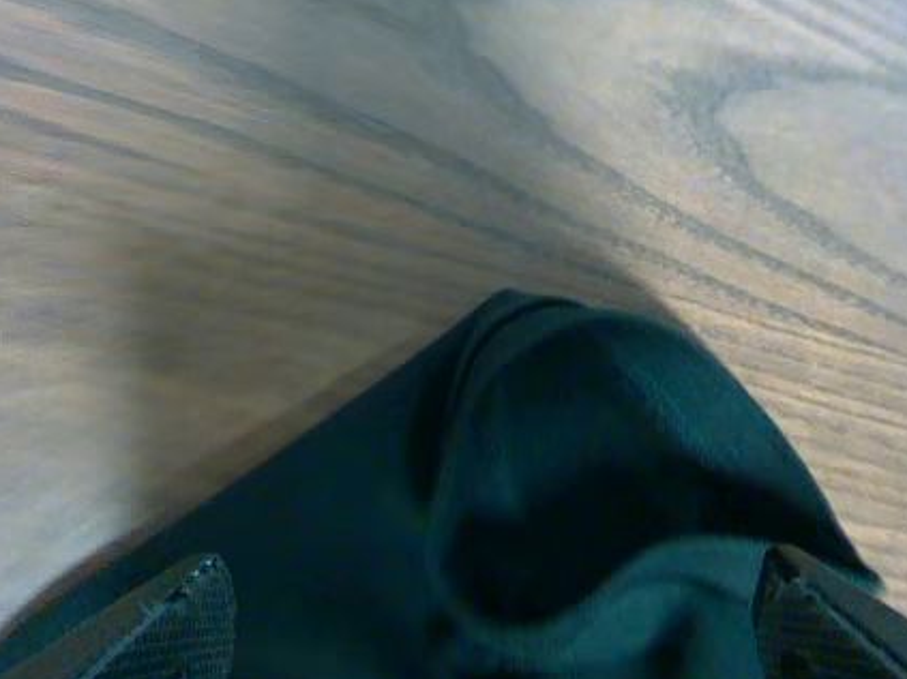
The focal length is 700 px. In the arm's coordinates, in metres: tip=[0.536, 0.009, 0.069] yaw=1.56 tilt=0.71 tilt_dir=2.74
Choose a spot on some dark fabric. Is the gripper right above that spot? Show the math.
Dark fabric: pixel (489, 549)
Spot straight below the gripper: (378, 539)
Offset right in the picture ≈ 0.027 m
Offset up in the picture ≈ -0.003 m
Picture right, in the arm's axes = (cos(yaw), sin(yaw)) = (cos(1.56), sin(1.56)) = (0.011, 1.000)
Picture up, in the arm's axes = (-sin(yaw), cos(yaw)) = (-1.000, 0.011)
Move = offset right · picture right + offset up · picture up = 0.027 · (0.011, 1.000) + (-0.003) · (-1.000, 0.011) = (0.003, 0.027) m
Goal = tip + move = (0.536, 0.009) + (0.003, 0.027) = (0.539, 0.036) m
Length of the move = √(0.003² + 0.027²) = 0.027 m
Lined up (within 0.02 m)? 0.027 ≥ 0.02, so no
